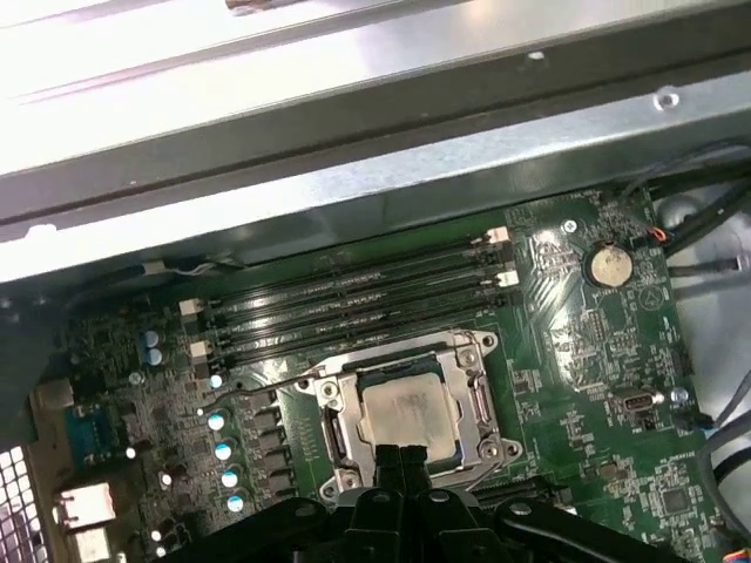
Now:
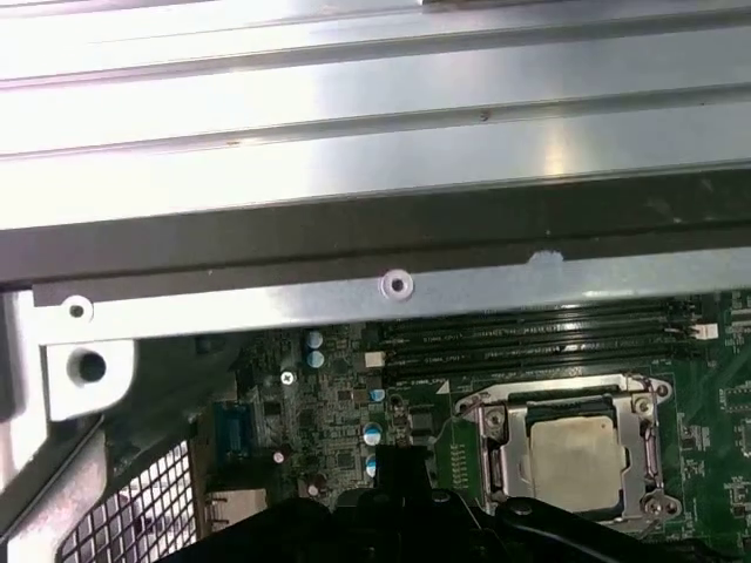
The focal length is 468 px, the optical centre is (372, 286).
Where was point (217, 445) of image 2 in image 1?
[72, 449]
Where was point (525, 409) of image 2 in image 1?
[355, 377]
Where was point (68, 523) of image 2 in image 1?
out of view
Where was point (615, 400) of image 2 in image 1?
[439, 356]
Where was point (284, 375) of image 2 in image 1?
[132, 376]
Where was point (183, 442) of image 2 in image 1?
[16, 449]
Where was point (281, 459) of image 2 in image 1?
[133, 454]
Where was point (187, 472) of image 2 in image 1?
[24, 476]
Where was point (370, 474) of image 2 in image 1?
[220, 457]
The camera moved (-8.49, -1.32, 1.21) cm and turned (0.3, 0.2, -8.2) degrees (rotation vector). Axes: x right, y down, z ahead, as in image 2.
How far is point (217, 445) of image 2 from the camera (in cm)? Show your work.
Match in image 1: (72, 449)
Lens distortion: small
Without the rotation = (72, 449) rotated by (-0.3, -0.2, 8.2) degrees = (49, 407)
Shift in x = 49 - 217 = -168 px
Pixels from centre = 49 - 372 = -323 px
Depth = (focal length * move right - pixels from centre * move ahead) / shift = (468 * (-8.49) - (-323) * 1.21) / (-168) = (-3973.32 - (-390.83)) / (-168) = -3582.49 / (-168) = 21.3 cm
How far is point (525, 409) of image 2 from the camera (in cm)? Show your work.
Match in image 1: (355, 377)
Lens distortion: small
Without the rotation = (355, 377) rotated by (-0.3, -0.2, 8.2) degrees = (340, 376)
Shift in x = 340 - 525 = -185 px
Pixels from centre = 340 - 372 = -32 px
Depth = (focal length * move right - pixels from centre * move ahead) / shift = (468 * (-8.49) - (-32) * 1.21) / (-185) = (-3973.32 - (-38.72)) / (-185) = -3934.6 / (-185) = 21.3 cm
